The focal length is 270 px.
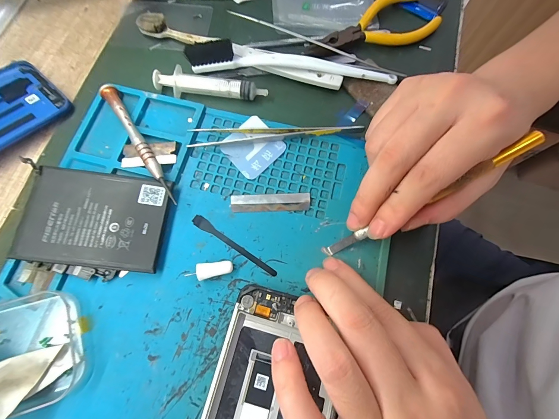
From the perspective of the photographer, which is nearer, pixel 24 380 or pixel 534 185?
pixel 24 380

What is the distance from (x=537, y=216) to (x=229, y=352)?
1.274 m

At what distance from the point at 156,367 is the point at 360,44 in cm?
28.9

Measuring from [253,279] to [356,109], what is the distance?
0.157 metres

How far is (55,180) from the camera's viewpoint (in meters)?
0.184

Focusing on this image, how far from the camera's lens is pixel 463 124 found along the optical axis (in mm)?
144

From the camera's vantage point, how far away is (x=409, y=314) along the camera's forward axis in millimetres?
178

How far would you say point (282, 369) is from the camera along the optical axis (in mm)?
129

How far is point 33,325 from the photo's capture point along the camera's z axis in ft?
0.556

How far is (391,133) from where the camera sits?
0.165 metres

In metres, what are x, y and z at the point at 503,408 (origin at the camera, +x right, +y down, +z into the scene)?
(0.206, 0.182, 0.251)

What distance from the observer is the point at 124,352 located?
0.561ft

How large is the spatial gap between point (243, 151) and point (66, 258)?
5.41 inches

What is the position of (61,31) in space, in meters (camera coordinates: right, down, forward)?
(-0.200, -0.164, 0.251)

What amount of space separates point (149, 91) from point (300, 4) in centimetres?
15.5

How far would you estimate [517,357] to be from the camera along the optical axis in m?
0.262

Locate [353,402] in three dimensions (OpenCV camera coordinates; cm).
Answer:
(3.2, 8.2, 11.7)

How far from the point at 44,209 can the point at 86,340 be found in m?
0.089

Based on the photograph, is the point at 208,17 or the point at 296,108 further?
the point at 208,17

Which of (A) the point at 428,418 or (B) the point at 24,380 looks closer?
(A) the point at 428,418

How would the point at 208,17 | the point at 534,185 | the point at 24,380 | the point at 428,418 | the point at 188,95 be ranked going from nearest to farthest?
the point at 428,418 → the point at 24,380 → the point at 188,95 → the point at 208,17 → the point at 534,185

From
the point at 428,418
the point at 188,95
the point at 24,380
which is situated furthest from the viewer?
the point at 188,95

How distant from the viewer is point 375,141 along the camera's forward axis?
0.561ft
